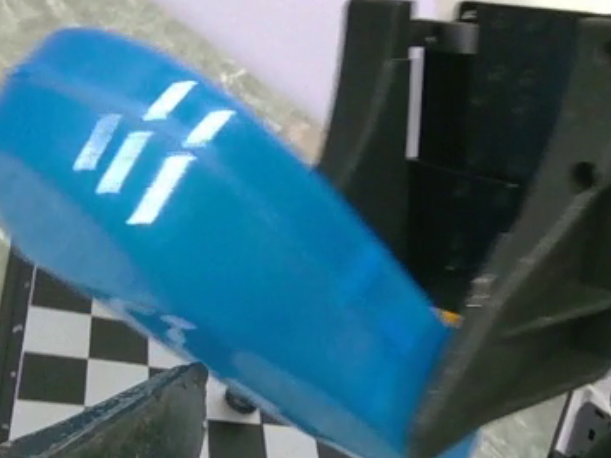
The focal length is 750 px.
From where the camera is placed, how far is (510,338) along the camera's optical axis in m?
0.18

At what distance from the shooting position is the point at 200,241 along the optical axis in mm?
123

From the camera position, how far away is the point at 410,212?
0.25m

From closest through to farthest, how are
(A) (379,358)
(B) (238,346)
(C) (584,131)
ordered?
(B) (238,346) < (A) (379,358) < (C) (584,131)

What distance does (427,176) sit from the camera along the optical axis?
0.24 metres

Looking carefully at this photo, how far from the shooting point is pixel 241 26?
0.91 meters

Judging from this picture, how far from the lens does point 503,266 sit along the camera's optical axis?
179 millimetres

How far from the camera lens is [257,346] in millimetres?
138

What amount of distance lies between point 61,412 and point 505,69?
332 millimetres

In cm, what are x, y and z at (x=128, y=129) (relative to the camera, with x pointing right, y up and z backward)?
(-2.6, 1.5, -12.0)

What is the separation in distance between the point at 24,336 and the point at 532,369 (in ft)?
1.17

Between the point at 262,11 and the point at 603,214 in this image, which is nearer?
the point at 603,214

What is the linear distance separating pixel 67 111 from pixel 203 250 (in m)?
0.03

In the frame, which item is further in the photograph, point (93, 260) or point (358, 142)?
point (358, 142)

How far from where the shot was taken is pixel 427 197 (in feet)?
0.81

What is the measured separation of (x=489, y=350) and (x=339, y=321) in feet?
0.16

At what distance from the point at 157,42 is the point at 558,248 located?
723 millimetres

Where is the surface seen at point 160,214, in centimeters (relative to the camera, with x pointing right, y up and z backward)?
(-2.1, 0.2, -12.0)

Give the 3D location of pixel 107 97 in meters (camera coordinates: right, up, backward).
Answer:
(-0.029, 0.020, -0.123)

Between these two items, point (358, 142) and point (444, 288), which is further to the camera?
point (444, 288)

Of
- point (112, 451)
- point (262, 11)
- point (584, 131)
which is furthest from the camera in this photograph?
point (262, 11)

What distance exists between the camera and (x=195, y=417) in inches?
5.89
